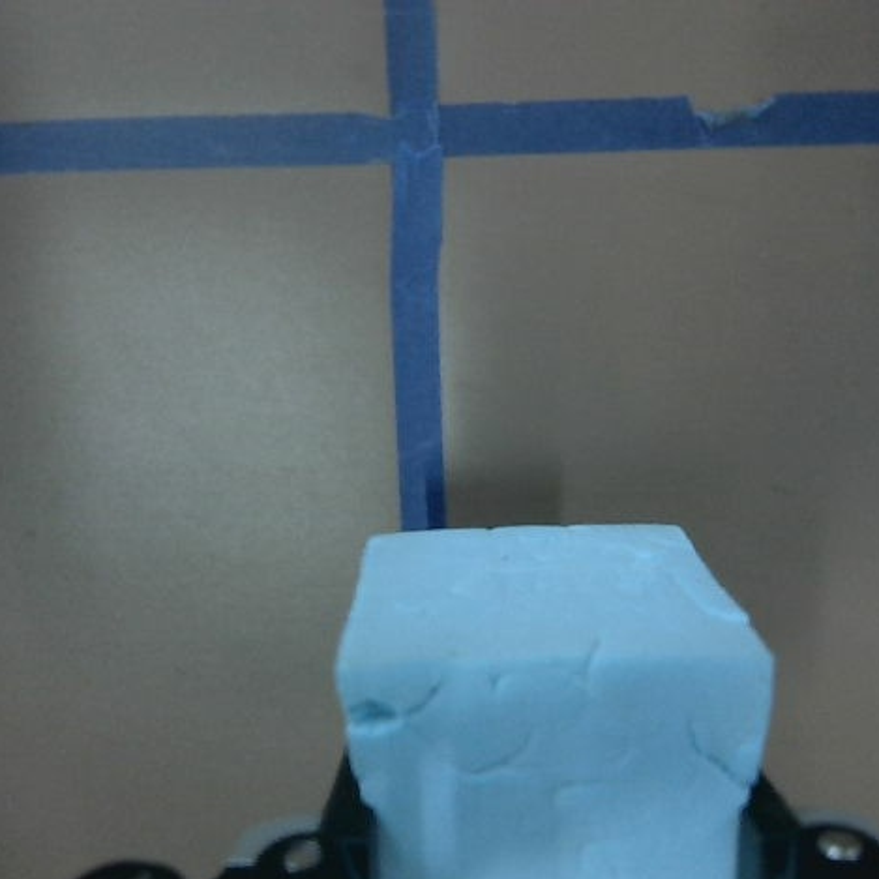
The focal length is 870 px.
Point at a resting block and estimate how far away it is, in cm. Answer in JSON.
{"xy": [555, 692], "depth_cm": 11.6}
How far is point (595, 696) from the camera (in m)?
0.117
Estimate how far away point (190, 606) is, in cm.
20.4
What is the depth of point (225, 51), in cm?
17.1
